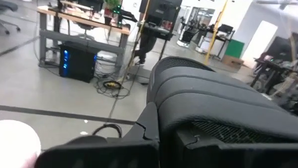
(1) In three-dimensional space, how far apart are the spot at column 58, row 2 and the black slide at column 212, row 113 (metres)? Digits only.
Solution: 2.88
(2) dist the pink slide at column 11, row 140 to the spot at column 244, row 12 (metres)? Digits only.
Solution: 6.38
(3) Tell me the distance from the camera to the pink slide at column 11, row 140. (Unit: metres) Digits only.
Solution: 0.20
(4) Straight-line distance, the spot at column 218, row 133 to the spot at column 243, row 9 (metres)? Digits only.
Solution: 6.35
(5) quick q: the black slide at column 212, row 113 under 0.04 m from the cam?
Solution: no
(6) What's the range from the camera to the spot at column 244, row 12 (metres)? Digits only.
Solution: 5.14
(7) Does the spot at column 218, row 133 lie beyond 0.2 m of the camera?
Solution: no
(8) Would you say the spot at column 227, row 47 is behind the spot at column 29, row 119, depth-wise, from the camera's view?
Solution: yes
